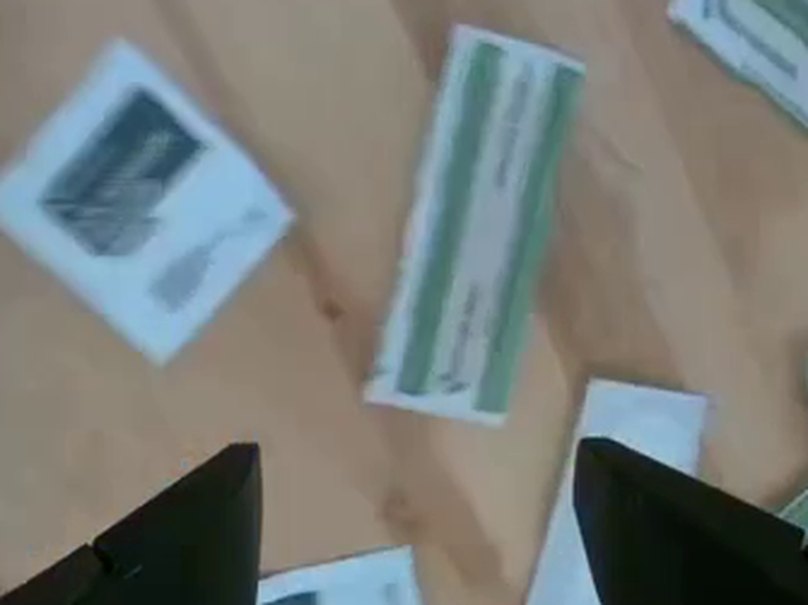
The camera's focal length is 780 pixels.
Which vertical direction, in this photo, should the gripper move to put distance between itself and the green strip? Format: JSON
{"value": "down"}

Are the fingers to the right of the green strip? Format: JSON
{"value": false}

in the photo, which way should the gripper shift sideways to get in line with the white square? Format: JSON
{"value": "left"}

With this view, which vertical direction should the gripper go to avoid bumping into the white square? Format: JSON
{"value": "down"}

